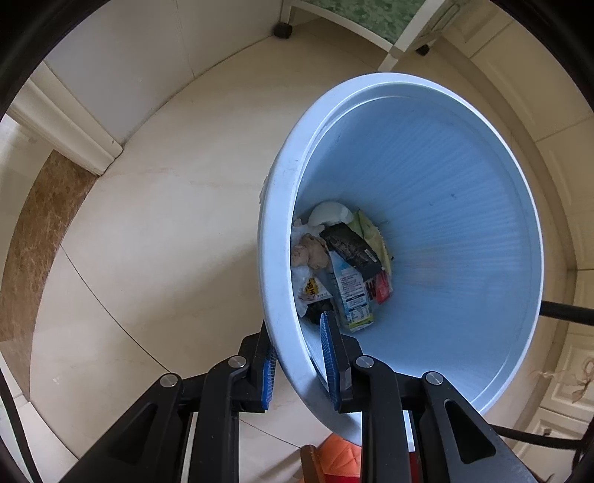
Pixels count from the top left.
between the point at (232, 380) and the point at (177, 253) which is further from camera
the point at (177, 253)
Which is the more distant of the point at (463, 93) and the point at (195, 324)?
the point at (463, 93)
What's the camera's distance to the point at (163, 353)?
28.2 cm
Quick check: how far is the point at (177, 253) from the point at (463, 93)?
95.3 cm
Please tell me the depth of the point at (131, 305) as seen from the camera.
27.9 cm
